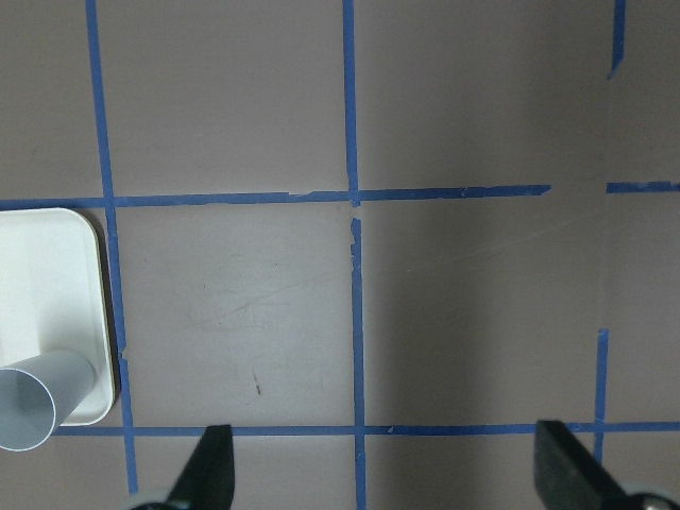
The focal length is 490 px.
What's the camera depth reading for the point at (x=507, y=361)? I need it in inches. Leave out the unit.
19.4
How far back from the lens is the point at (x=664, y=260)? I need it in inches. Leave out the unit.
18.6
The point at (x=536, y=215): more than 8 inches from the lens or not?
yes
